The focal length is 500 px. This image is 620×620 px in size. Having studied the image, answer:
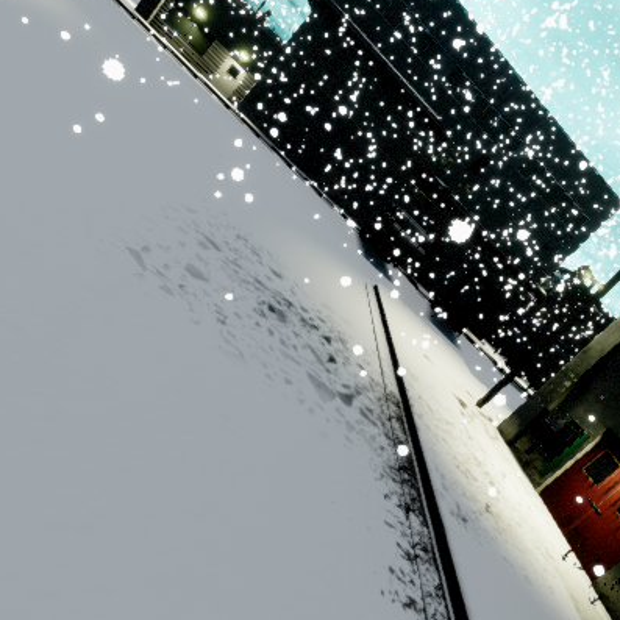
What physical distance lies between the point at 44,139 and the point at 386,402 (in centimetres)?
676

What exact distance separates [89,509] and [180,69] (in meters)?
31.9

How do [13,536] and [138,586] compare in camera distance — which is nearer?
[13,536]

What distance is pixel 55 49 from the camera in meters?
12.6

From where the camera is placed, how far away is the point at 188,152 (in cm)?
1434

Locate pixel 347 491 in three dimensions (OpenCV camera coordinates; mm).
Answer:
(450, 2121, 5668)

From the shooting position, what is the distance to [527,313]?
50.9m

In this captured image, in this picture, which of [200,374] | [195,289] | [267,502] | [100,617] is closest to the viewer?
[100,617]

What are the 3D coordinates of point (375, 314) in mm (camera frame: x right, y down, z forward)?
(2097, 180, 15439)

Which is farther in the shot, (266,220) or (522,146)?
(522,146)

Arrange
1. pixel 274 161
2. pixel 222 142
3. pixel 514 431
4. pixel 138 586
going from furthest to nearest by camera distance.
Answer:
pixel 274 161 > pixel 222 142 > pixel 514 431 > pixel 138 586

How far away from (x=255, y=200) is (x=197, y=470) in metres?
12.7

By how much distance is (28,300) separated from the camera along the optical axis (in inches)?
181

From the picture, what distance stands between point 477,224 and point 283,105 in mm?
15875

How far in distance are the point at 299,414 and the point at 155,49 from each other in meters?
28.5

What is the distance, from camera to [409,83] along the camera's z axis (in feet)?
115

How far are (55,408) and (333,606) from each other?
2.65 m

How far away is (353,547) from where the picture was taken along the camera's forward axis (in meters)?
4.84

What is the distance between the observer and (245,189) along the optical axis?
16337 millimetres

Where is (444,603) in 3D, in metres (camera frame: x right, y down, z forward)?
(1.44, 3.17, 4.99)

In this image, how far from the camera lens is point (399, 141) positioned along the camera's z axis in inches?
1421

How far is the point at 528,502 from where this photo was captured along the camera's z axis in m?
10.1

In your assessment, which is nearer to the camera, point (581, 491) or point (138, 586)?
point (138, 586)
